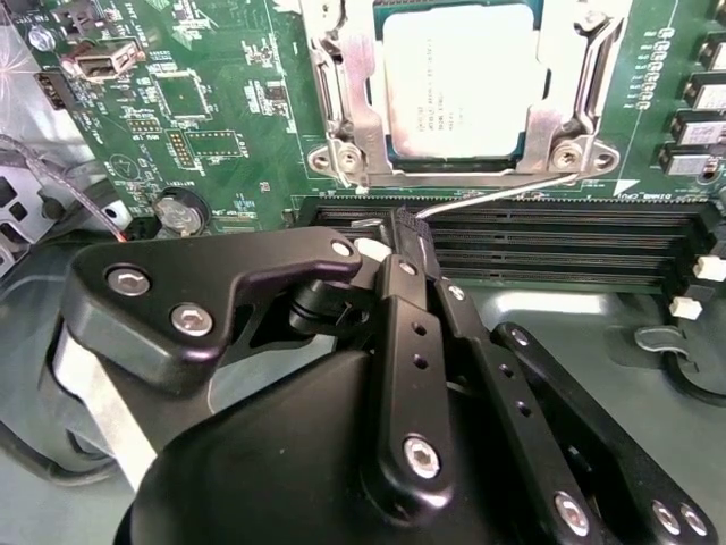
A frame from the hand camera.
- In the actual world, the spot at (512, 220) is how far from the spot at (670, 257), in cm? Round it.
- 6 centimeters.
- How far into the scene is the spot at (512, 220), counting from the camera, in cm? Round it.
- 16 centimeters.
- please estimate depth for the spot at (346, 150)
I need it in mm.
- 150 millimeters.
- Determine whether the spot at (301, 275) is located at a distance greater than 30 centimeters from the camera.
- No.
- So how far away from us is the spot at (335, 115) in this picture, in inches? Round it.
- 6 inches.
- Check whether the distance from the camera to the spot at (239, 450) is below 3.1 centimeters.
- No.
